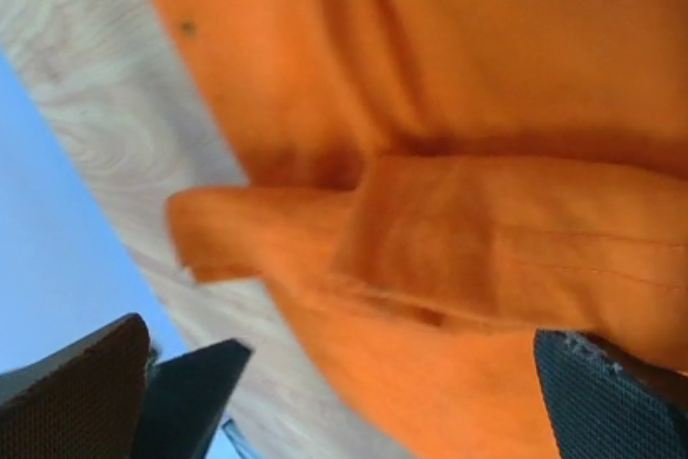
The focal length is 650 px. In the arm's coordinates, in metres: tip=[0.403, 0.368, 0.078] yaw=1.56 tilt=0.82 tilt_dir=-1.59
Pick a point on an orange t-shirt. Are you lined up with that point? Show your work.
Orange t-shirt: pixel (458, 50)
Spot straight below the gripper: (384, 297)
Offset right in the image ≈ -0.011 m (measured parallel to the ground, though from here the point appears right of the landing spot)
Offset up in the image ≈ 0.049 m
Image right, in the arm's axes = (cos(yaw), sin(yaw)) = (cos(1.56), sin(1.56)) = (0.011, 1.000)
Image up, in the arm's axes = (-sin(yaw), cos(yaw)) = (-1.000, 0.011)
Move = offset right × image right + offset up × image up = -0.011 × (0.011, 1.000) + 0.049 × (-1.000, 0.011) = (-0.049, -0.010) m
Goal = tip + move = (0.403, 0.368) + (-0.049, -0.010) = (0.354, 0.358) m
Length of the move = √((-0.049)² + (-0.010)²) = 0.050 m
Lined up (within 0.02 m)? 0.050 ≥ 0.02, so no
